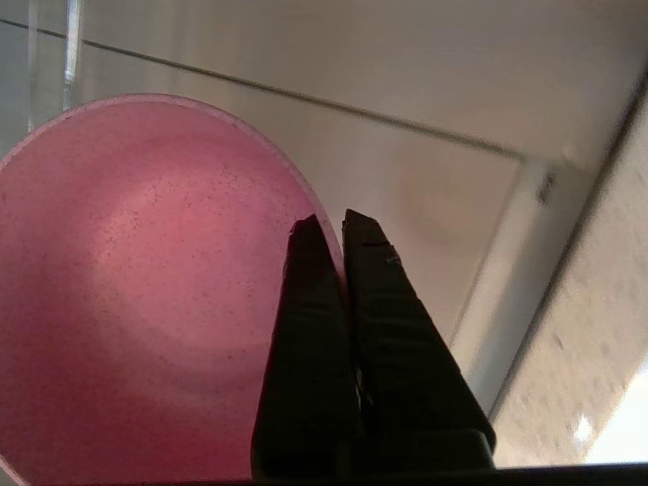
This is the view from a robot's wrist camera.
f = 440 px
The real-world distance between point (521, 202) and the small pink bowl at (126, 291) is approximately 17 cm.
The vector from point (38, 268) to point (97, 447) has a length of 6 cm.
The small pink bowl at (126, 291) sits 16 cm from the camera.
Point (521, 202) lies at roughly 20 cm from the camera.
In camera coordinates, point (45, 247) has a depth of 15 cm.
